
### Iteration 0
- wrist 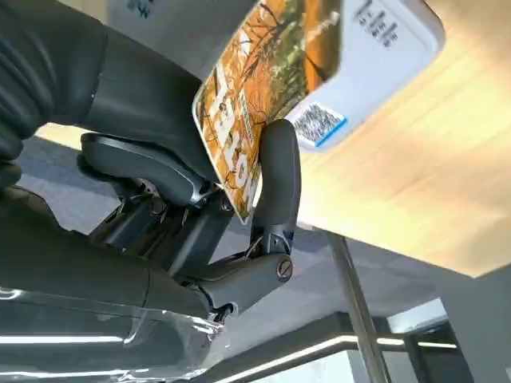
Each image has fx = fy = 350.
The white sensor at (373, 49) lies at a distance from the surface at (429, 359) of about 3.87 meters.
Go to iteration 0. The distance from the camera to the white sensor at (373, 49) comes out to 0.14 meters.

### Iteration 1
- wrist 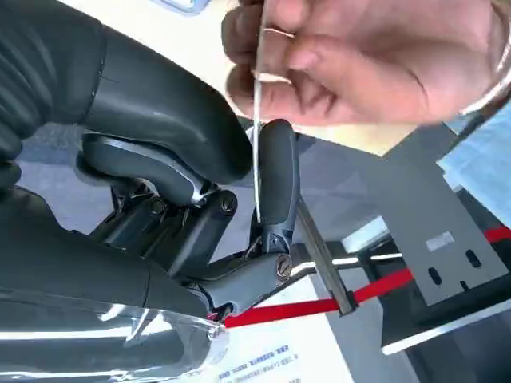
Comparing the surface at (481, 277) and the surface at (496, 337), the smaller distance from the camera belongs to the surface at (481, 277).
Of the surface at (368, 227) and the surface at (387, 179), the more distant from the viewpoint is the surface at (368, 227).
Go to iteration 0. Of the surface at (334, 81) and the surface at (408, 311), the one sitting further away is the surface at (408, 311).

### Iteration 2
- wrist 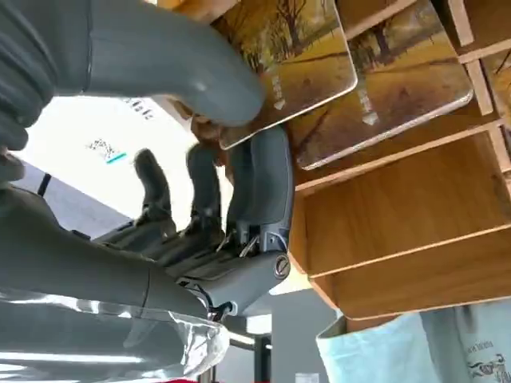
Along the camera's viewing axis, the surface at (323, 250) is 0.20 meters out.
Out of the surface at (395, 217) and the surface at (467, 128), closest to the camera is the surface at (467, 128).
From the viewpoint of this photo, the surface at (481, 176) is 0.16 meters away.
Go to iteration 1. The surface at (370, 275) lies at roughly 3.57 meters from the camera.
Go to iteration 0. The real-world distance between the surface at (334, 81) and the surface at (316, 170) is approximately 0.10 meters.

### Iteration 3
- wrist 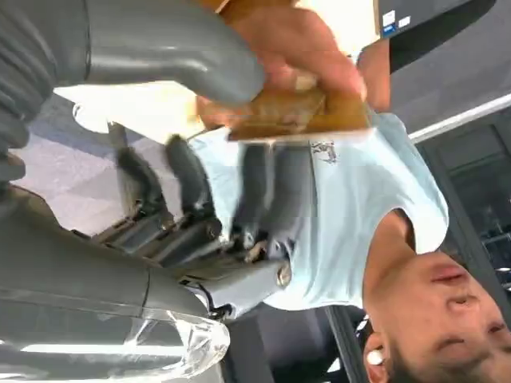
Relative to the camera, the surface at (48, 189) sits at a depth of 2.13 meters.
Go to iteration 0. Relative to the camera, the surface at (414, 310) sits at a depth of 3.07 meters.
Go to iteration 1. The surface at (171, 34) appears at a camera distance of 0.24 meters.
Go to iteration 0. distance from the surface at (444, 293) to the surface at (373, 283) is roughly 1.62 meters
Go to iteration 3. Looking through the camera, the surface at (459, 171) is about 3.45 meters away.
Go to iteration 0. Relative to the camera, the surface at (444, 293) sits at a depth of 0.92 meters.
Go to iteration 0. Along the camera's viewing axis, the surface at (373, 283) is 2.45 meters out.
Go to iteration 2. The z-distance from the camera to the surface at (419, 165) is 0.18 meters.
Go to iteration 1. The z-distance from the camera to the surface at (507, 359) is 2.79 meters.
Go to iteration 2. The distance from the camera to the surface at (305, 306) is 1.06 meters.
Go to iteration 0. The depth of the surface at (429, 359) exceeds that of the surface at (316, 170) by 3.00 meters.
